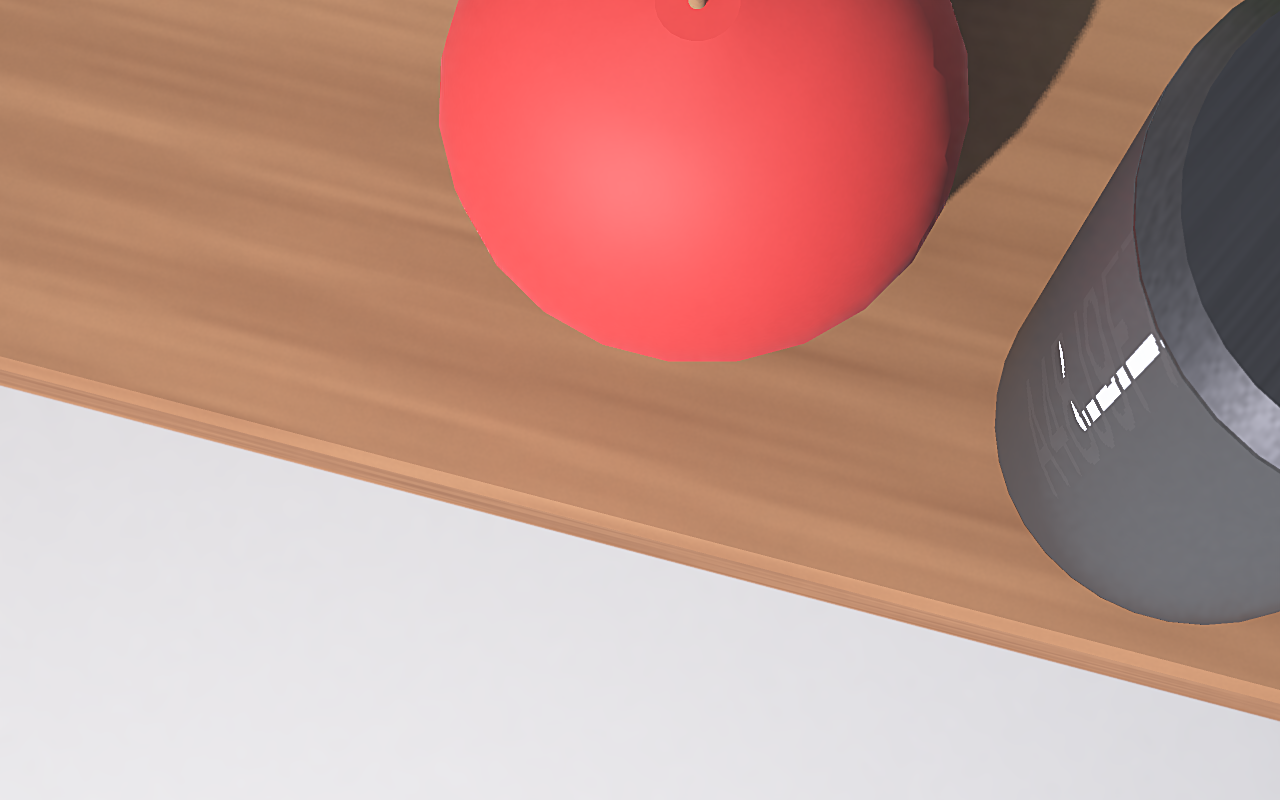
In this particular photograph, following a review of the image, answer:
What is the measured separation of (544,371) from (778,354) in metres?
0.041

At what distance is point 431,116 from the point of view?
1.102 feet

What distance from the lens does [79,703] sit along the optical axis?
1.122 metres

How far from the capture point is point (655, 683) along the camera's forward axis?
1107 mm

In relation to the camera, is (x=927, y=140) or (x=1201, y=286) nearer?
(x=1201, y=286)

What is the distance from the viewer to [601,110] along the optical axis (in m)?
0.258

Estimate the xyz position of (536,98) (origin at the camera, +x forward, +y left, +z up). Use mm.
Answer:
(262, 15, 42)

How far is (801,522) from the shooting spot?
0.317m

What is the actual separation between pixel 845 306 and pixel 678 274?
0.099 feet

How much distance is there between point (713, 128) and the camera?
0.255 meters

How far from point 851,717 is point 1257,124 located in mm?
924

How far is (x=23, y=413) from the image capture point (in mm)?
1162

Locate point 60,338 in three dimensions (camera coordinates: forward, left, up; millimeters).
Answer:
(331, 103, 11)

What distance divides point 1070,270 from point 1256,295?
0.052 meters

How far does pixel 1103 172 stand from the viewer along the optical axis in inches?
12.88

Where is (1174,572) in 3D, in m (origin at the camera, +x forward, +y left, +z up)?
(0.264, -0.076, -0.024)

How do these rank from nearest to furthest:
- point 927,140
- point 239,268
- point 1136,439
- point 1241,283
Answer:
point 1241,283 < point 1136,439 < point 927,140 < point 239,268

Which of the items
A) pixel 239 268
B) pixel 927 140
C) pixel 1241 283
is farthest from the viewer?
pixel 239 268

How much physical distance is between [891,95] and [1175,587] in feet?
0.273

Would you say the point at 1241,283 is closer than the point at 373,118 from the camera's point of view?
Yes

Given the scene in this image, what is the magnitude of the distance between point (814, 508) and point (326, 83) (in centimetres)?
11.7

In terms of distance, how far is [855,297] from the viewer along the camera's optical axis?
0.280m

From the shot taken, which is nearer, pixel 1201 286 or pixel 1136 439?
pixel 1201 286
